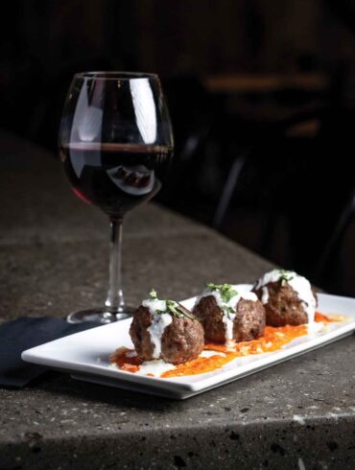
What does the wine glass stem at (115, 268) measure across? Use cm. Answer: 1.0
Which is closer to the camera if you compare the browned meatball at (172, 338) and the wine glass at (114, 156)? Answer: browned meatball
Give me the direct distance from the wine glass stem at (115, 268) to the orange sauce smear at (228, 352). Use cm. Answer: 19.5
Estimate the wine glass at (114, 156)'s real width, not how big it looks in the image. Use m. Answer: 0.092
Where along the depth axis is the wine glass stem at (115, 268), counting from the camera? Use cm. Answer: 131.6
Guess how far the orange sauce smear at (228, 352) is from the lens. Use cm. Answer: 115.3
